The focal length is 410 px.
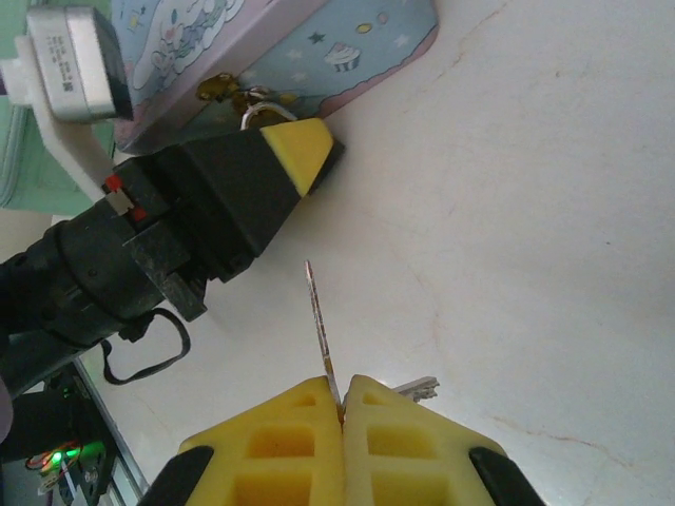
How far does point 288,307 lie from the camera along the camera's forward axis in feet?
0.785

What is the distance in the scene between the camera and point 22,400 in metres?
0.400

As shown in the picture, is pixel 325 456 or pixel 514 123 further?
pixel 514 123

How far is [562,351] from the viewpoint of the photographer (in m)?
0.144

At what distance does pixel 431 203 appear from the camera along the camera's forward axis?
18.2cm

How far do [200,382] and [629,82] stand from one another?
0.291 meters

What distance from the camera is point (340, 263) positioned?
8.49 inches

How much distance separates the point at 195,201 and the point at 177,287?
3.8 cm

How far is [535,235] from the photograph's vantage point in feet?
0.501

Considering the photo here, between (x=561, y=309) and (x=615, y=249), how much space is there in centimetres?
2.6

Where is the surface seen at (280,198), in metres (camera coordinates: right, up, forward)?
(-0.025, 0.024, 0.188)

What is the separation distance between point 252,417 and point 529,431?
12.0 cm

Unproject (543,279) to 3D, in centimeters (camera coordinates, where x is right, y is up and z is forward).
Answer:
(7.6, -1.0, 15.0)

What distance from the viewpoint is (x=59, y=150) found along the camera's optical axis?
16.3cm

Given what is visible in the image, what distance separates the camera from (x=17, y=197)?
391 millimetres

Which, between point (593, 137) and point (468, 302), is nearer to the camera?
point (593, 137)

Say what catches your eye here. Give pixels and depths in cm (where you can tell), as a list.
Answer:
- brass-coloured latch (216, 89): 18.5 cm
- padlock (254, 109): 19.4 cm
- key (322, 328)
- light-blue cartoon tin (317, 43): 17.2 cm

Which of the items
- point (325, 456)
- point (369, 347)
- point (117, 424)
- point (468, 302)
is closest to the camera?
point (325, 456)
